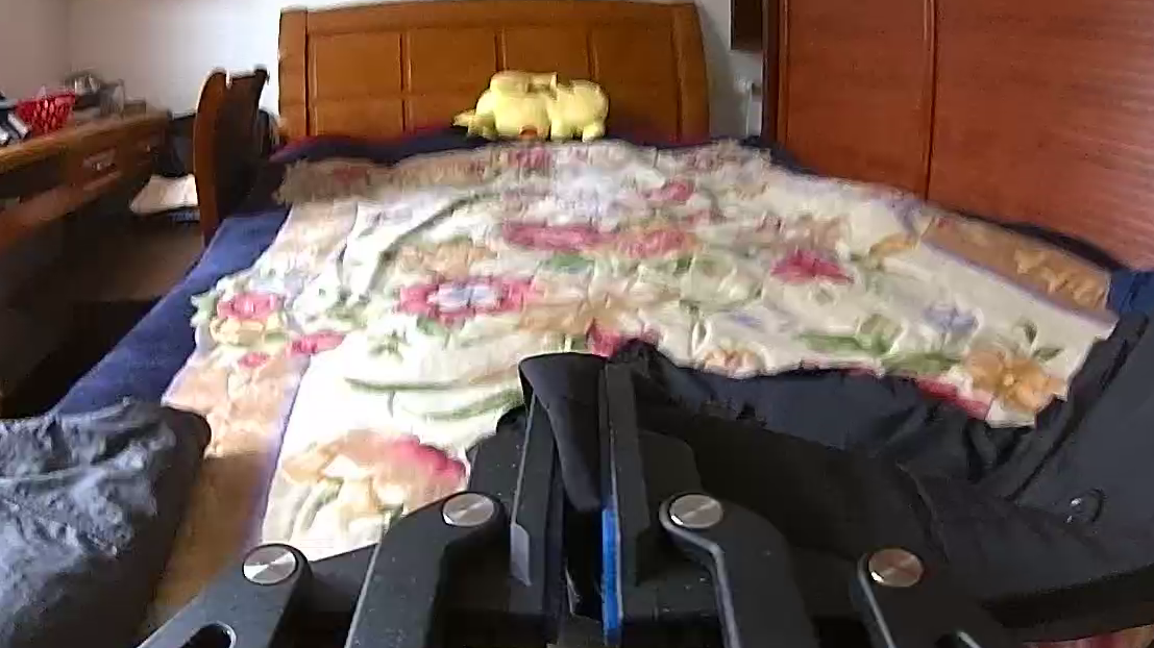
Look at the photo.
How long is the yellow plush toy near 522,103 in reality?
0.38 metres
